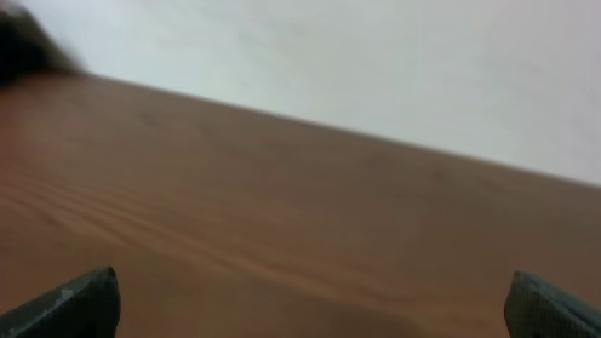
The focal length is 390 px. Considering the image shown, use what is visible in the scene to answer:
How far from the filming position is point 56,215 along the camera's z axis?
372 mm

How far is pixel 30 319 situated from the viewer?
0.227 feet

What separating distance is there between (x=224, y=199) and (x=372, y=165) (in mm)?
213

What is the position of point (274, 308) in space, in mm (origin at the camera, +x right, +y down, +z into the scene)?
(-20, 109, 313)

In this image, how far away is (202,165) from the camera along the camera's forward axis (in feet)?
1.571

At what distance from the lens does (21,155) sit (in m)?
0.446

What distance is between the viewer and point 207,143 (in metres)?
0.528

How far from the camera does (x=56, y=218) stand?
0.367 metres

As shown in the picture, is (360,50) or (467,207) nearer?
(467,207)

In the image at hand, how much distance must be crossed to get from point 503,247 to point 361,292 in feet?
0.602

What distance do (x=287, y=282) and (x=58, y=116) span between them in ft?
1.342

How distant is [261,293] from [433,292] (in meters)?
0.152

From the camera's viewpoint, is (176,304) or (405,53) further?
(405,53)

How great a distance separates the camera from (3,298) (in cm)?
29.0

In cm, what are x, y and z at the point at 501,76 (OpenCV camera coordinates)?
(27.9, -12.8, 53.3)

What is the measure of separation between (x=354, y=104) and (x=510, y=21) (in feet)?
0.781

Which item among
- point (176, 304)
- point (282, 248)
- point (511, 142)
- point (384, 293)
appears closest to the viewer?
point (176, 304)

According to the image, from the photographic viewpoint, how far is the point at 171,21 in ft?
1.997

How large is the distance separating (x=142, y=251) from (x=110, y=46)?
1.474ft

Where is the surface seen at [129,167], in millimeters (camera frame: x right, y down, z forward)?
(-196, -2, 455)

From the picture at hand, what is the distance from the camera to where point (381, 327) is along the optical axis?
310 mm

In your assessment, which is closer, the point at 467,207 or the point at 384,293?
the point at 384,293

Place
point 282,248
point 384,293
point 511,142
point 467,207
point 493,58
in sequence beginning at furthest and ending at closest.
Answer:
point 511,142
point 493,58
point 467,207
point 282,248
point 384,293
